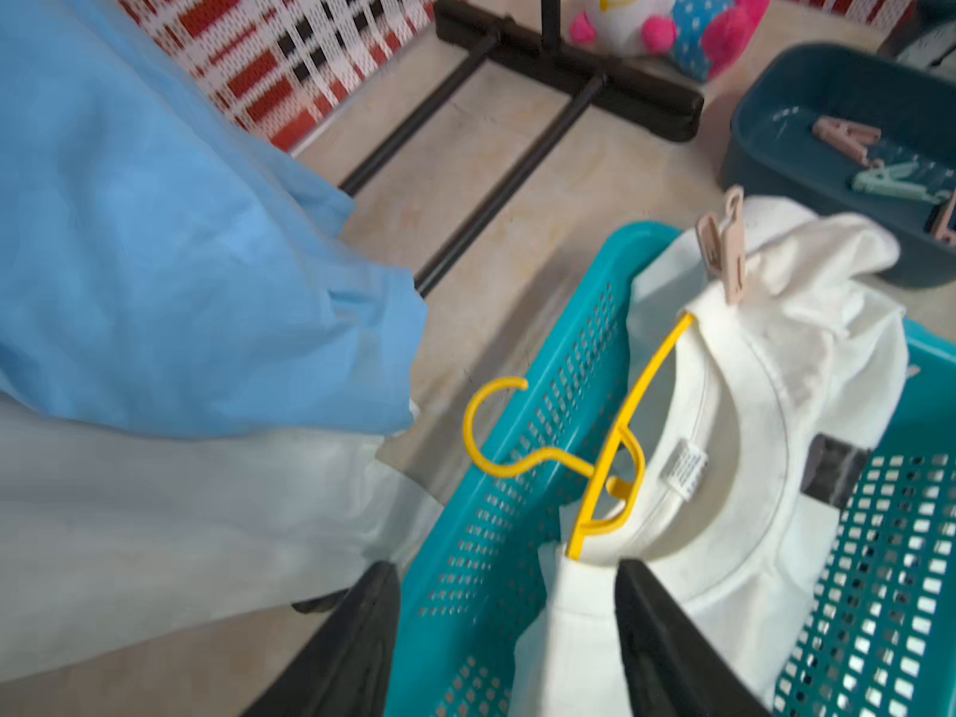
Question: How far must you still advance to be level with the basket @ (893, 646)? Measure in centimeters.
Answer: 6.5 centimeters ahead.

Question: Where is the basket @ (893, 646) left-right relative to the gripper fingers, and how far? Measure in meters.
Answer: About 0.212 meters right, I think.

